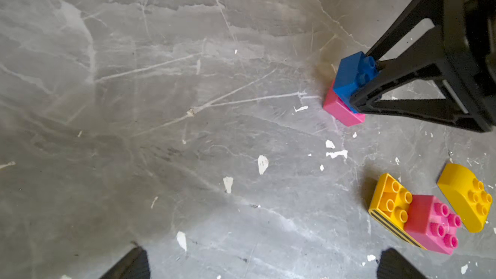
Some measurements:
### What's the pink brick at column 433, row 224's width? A rough figure will do.
I'd put it at 4 cm.

